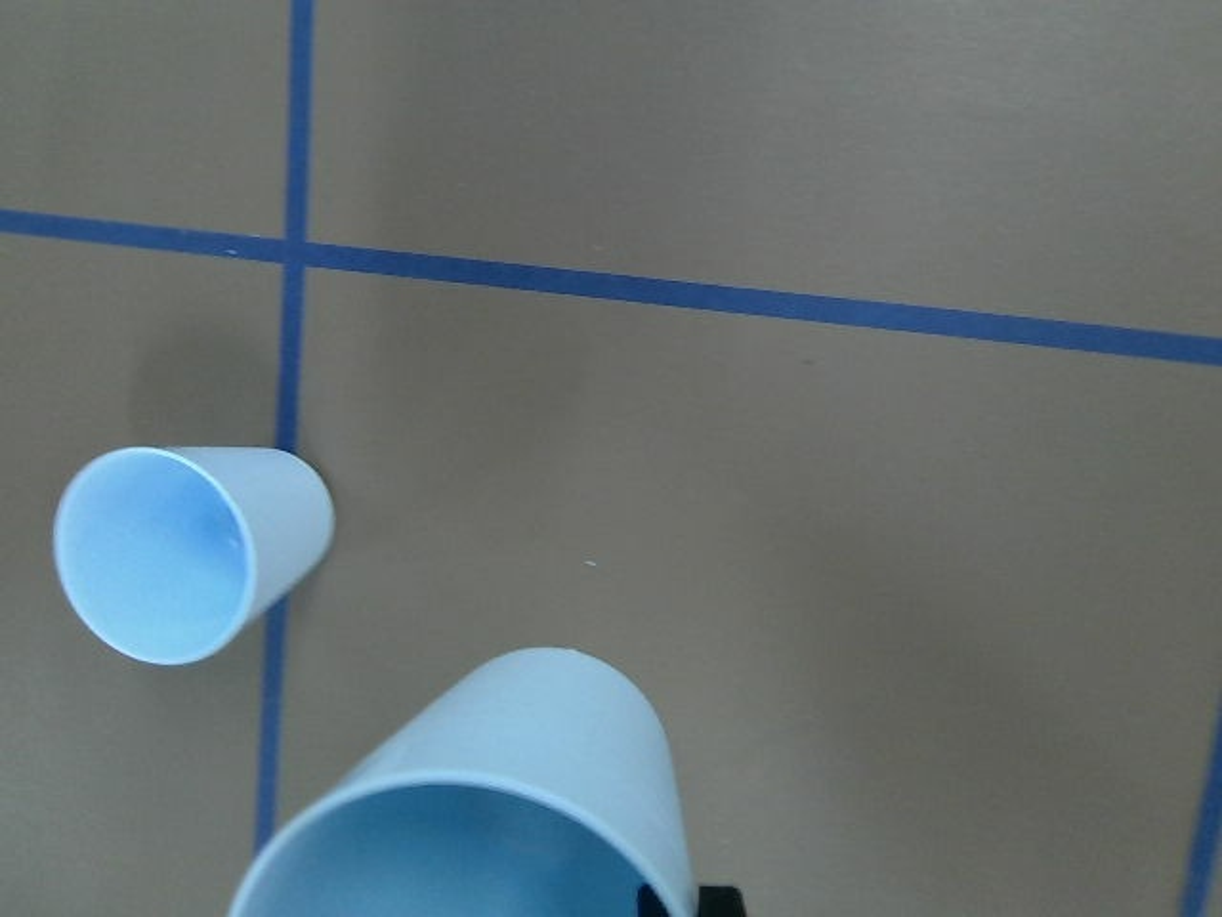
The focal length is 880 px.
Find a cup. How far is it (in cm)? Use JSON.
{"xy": [180, 543], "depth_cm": 36.1}
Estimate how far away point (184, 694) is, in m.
0.41
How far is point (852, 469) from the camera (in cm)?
34.7
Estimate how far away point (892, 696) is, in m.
0.36
